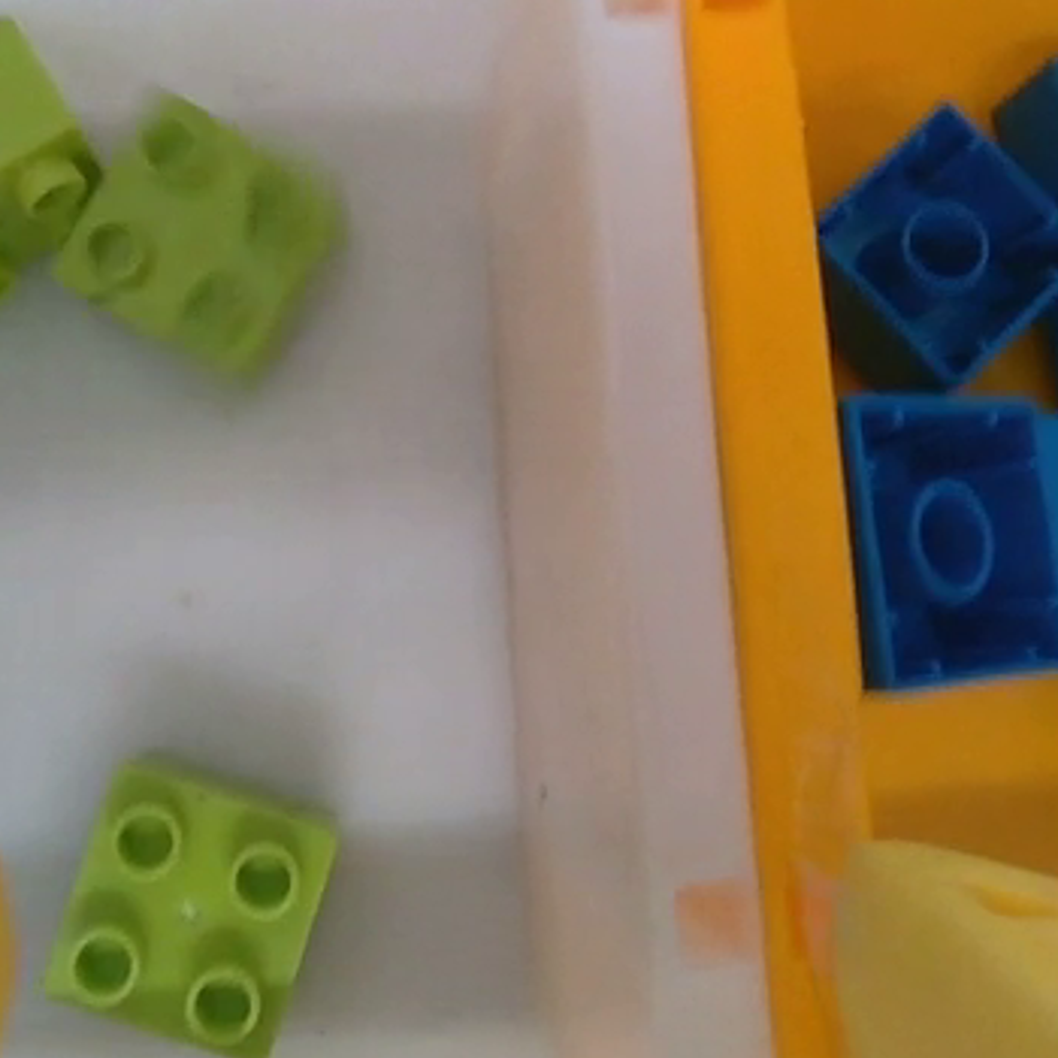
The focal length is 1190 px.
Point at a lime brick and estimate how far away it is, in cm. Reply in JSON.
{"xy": [207, 231], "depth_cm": 16.8}
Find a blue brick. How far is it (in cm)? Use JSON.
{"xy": [947, 252], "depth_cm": 17.0}
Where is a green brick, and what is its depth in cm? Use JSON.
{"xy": [201, 881], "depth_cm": 15.5}
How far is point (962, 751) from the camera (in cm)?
18.0
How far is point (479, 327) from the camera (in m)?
0.188
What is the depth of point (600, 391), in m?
0.116
